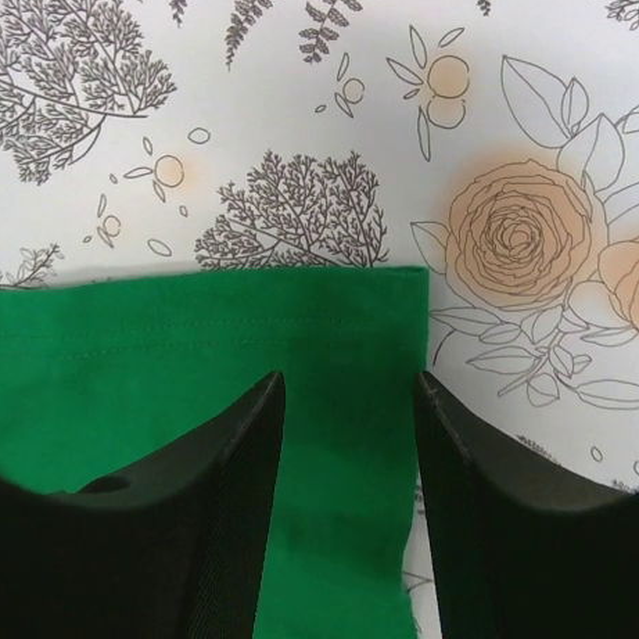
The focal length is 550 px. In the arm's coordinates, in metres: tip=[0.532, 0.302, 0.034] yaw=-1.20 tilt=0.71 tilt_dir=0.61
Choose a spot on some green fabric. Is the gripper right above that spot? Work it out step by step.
Green fabric: at (49, 388)
Spot straight below the gripper: (353, 373)
Error right in the picture ≈ -0.101 m
Error up in the picture ≈ -0.010 m
Picture right, in the arm's axes = (cos(yaw), sin(yaw)) = (cos(-1.20), sin(-1.20)) = (0.362, -0.932)
Picture up, in the arm's axes = (-sin(yaw), cos(yaw)) = (0.932, 0.362)
Move = error right × picture right + error up × picture up = -0.101 × (0.362, -0.932) + (-0.010) × (0.932, 0.362) = (-0.046, 0.091) m
New position = tip + move = (0.532, 0.302) + (-0.046, 0.091) = (0.486, 0.393) m
Distance to move = √((-0.046)² + 0.091²) = 0.102 m
Lined up (within 0.02 m)? 0.102 ≥ 0.02, so no
